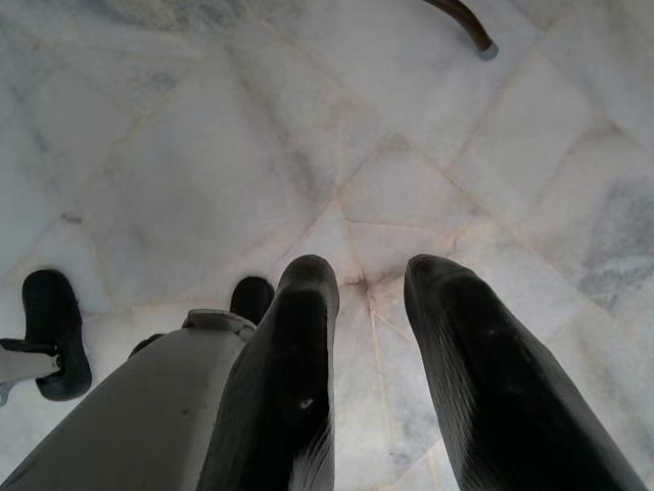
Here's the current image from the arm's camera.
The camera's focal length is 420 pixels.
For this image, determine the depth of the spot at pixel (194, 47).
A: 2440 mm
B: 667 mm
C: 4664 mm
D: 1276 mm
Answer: B
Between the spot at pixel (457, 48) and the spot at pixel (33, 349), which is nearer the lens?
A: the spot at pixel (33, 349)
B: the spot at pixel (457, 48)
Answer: A
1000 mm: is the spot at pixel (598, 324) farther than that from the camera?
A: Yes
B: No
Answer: B
